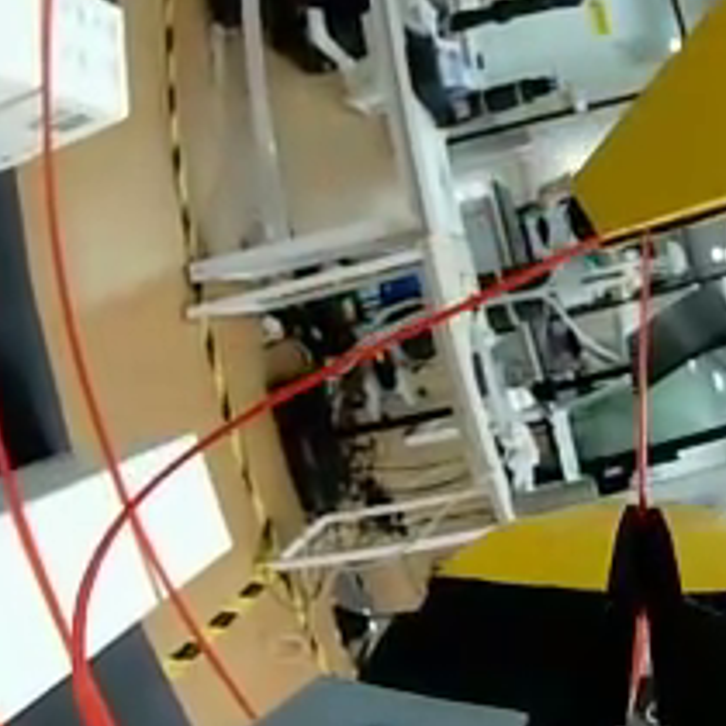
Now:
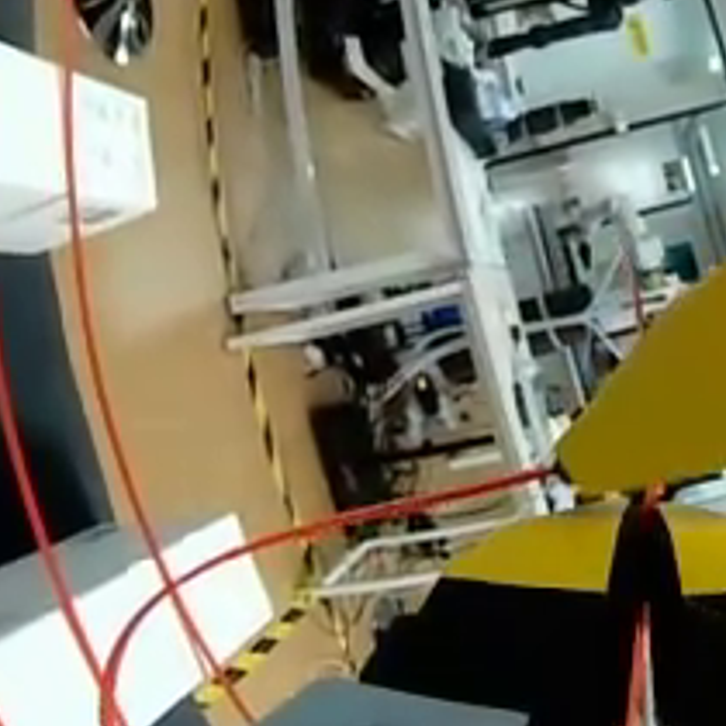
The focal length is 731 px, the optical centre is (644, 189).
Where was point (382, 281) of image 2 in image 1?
[340, 250]
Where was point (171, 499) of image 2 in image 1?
hidden
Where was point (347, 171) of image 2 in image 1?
[307, 146]
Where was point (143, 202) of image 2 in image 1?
[116, 110]
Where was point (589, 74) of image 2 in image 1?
[550, 51]
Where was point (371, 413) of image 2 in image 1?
[329, 386]
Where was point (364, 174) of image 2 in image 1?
[324, 150]
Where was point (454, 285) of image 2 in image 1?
[414, 253]
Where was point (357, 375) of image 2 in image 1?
[315, 347]
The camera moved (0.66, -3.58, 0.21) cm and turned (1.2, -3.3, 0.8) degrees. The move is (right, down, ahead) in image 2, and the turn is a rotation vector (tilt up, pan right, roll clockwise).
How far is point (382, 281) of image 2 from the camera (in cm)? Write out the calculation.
Match in image 1: (340, 250)
Lens distortion: too large to triangulate
Depth: about 177.4 cm
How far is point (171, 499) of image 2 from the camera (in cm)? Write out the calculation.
Match in image 1: hidden, so can't triangulate
Depth: about 124.1 cm
